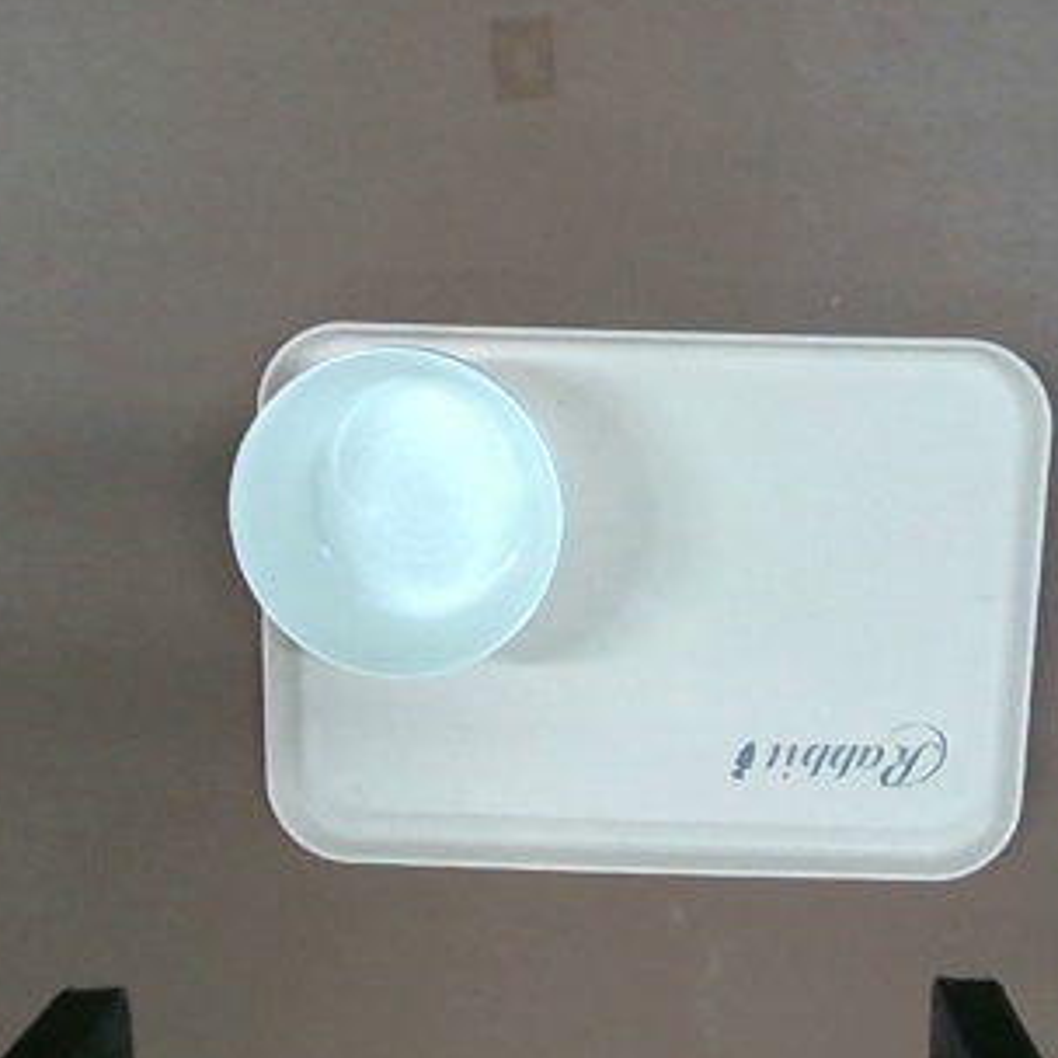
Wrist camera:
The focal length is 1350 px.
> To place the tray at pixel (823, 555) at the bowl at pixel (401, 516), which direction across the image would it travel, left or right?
Left
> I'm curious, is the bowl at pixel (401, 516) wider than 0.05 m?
Yep
